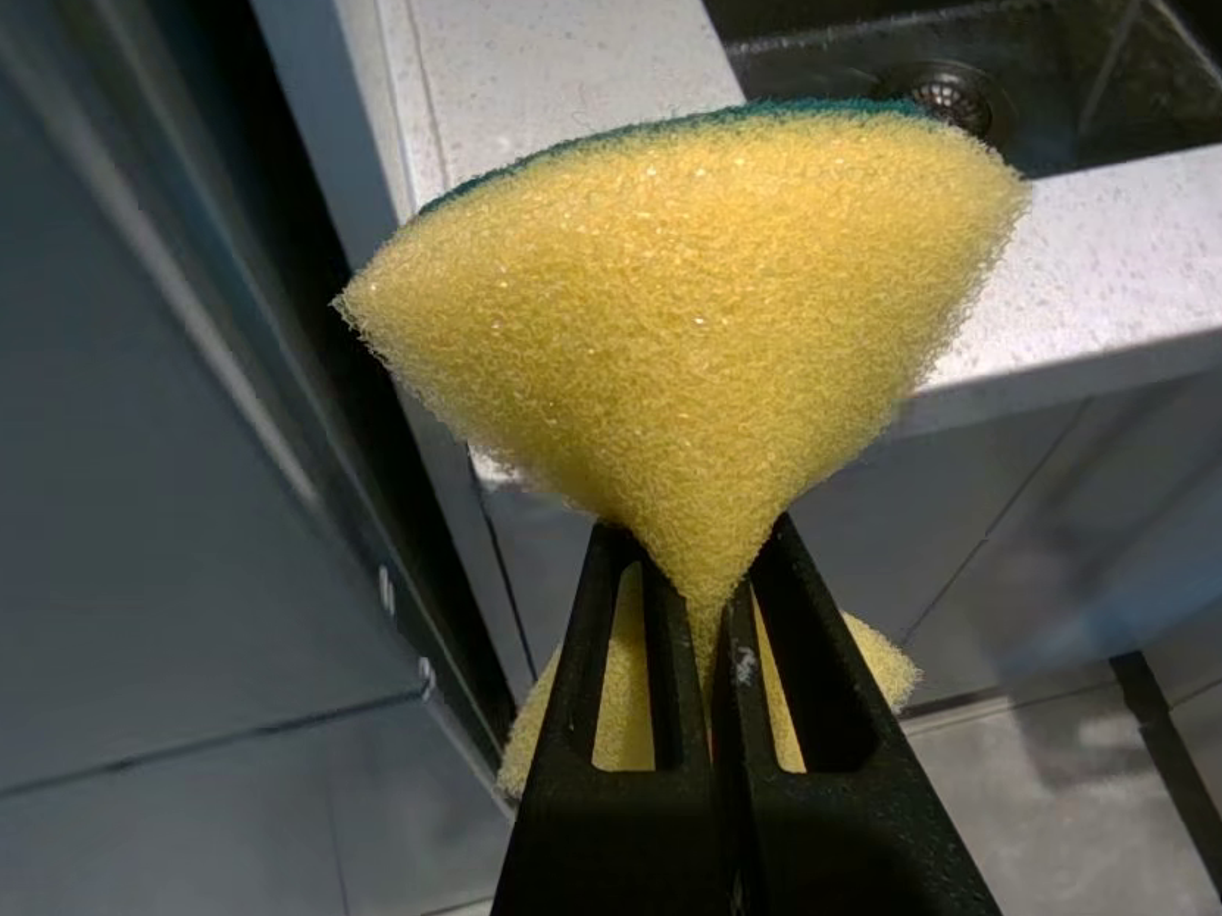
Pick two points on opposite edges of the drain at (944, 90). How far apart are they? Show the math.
True span: about 10.9 cm
Opposite edges: (890, 69), (1010, 117)
Span in the image = sqrt((1010 - 890)^2 + (117 - 69)^2) = 129 px
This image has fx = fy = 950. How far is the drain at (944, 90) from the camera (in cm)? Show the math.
Distance from the camera = focal length * true span / span in the image = 950 * 10.9 / 129 = 80.3 cm
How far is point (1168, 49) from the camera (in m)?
0.792
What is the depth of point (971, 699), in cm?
111.9
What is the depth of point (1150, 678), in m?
1.073
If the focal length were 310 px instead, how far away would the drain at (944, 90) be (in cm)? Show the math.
Distance from the camera = focal length * true span / span in the image = 310 * 10.9 / 129 = 26.2 cm
